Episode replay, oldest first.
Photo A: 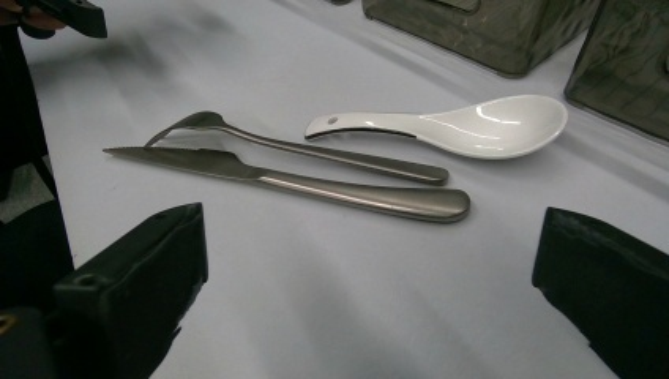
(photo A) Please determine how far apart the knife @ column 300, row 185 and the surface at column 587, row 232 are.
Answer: approx. 0.130 meters
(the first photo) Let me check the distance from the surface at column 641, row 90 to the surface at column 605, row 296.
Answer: approx. 0.141 meters
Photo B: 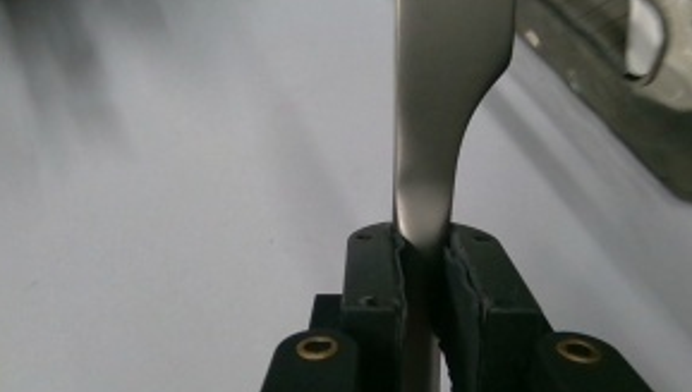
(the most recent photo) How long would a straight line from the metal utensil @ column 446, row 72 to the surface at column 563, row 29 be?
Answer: approx. 0.122 meters
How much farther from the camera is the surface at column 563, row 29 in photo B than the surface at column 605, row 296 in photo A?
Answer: 0.117 meters
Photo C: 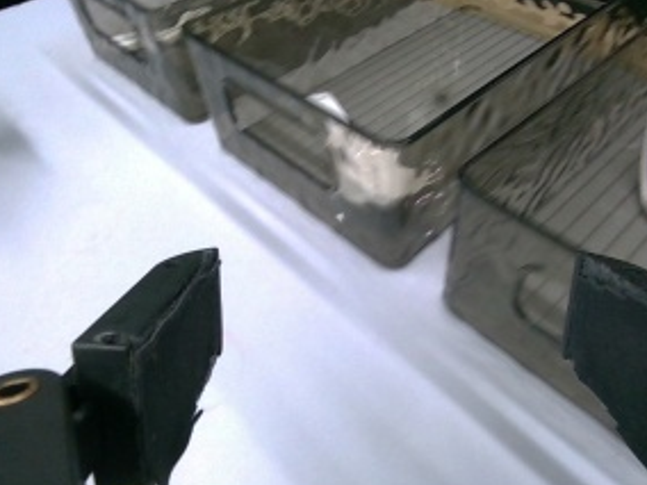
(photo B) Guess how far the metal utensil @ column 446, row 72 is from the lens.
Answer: approx. 0.087 meters
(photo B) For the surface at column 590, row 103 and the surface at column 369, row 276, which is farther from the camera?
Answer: the surface at column 590, row 103
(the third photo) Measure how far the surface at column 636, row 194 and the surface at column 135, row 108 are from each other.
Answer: approx. 0.321 meters
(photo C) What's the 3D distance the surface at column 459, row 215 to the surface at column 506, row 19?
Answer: approx. 0.278 meters
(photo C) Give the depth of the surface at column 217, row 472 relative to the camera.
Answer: approx. 0.184 meters
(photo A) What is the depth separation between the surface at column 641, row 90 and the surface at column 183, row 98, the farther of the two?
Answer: approx. 0.104 meters
